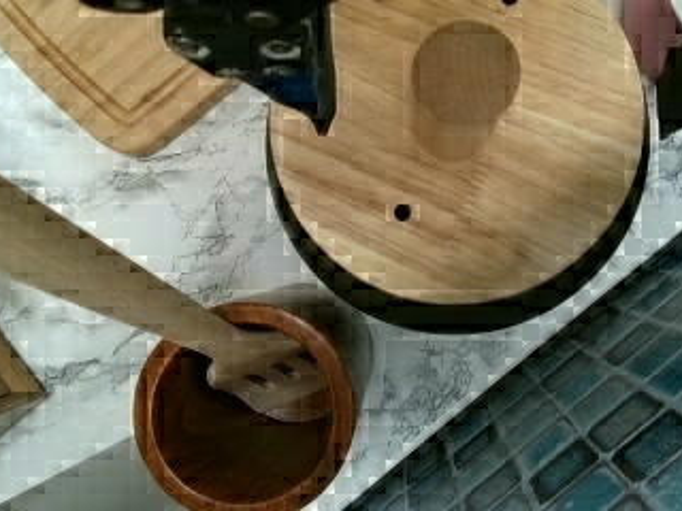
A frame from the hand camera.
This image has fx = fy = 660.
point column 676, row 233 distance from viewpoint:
40.4 cm
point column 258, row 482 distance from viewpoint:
28.8 cm
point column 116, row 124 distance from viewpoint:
40.4 cm
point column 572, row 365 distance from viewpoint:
37.2 cm
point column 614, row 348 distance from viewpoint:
34.6 cm
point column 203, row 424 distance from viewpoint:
32.0 cm
